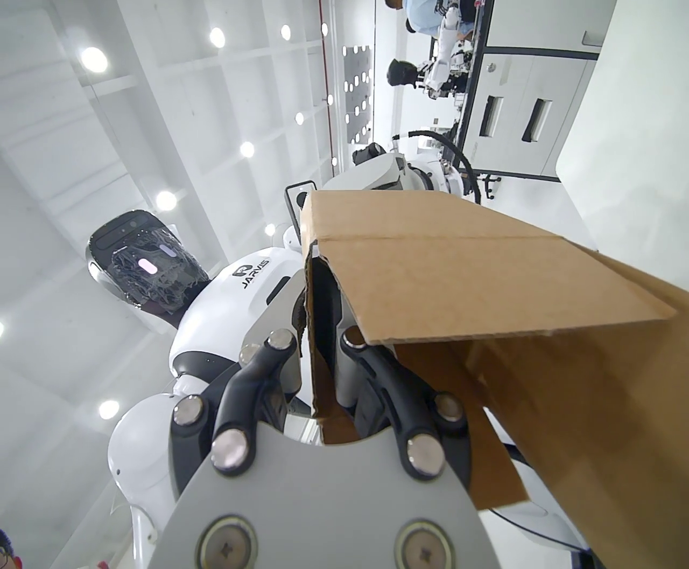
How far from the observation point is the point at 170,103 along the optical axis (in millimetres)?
3116

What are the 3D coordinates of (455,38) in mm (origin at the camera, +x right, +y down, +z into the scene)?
(733, -1483, 1500)

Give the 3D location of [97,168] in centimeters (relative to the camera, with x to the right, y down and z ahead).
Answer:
(-256.2, -115.7, 260.8)

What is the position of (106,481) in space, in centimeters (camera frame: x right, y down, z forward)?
(-289.7, 256.3, 296.9)

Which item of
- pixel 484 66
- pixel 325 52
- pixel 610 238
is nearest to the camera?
pixel 610 238

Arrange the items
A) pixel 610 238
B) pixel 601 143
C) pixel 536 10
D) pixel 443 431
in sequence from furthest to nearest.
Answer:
pixel 536 10, pixel 601 143, pixel 610 238, pixel 443 431

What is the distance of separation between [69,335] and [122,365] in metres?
0.712

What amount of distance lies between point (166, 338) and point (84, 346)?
0.947 meters

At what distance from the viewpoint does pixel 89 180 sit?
2.561 m

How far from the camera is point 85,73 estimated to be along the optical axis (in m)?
2.460

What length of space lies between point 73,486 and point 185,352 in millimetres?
4319

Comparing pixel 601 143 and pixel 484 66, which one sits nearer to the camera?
pixel 601 143

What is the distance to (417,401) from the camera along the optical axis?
0.070 metres

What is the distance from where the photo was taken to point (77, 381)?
2694mm

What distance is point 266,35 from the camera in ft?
13.755

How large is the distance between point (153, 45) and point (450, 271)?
447.8cm

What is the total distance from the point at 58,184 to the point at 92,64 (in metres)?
1.406

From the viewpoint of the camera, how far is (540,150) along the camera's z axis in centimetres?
79.6

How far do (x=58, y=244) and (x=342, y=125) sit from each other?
5.979m

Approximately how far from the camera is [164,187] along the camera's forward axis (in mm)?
3322

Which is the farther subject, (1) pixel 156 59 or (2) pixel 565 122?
(1) pixel 156 59

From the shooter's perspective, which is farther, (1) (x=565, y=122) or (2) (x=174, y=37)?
(2) (x=174, y=37)

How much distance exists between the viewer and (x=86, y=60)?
8.019ft
